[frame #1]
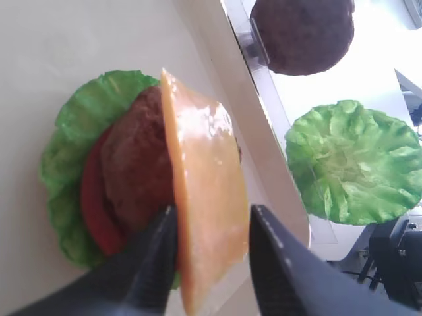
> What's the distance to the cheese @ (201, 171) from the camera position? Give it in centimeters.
11.7 centimetres
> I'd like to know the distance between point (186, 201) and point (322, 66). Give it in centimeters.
19.9 centimetres
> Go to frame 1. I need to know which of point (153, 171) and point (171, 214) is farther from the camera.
point (153, 171)
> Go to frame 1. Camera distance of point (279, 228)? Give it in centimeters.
9.7 centimetres
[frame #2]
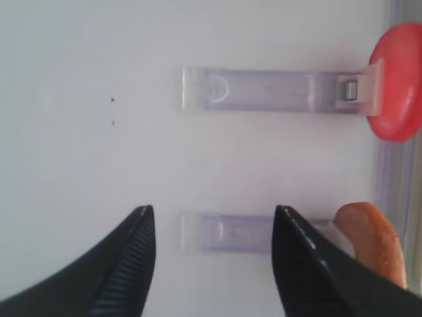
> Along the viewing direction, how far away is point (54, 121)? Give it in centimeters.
28.5 centimetres
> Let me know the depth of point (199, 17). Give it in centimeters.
27.2 centimetres
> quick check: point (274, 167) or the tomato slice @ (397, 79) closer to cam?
the tomato slice @ (397, 79)
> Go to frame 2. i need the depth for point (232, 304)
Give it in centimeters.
29.7 centimetres
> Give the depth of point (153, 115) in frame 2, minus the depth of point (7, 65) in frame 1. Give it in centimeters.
11.8 centimetres
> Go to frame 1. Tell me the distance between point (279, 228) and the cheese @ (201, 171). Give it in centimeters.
3.5 centimetres
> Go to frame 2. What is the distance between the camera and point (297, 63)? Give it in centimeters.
27.3 centimetres
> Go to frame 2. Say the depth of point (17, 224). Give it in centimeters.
29.7 centimetres
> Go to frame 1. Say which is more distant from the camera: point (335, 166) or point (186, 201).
point (335, 166)
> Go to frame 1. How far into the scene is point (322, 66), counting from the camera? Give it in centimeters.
26.1 centimetres
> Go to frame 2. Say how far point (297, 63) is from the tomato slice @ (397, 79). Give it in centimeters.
8.6 centimetres
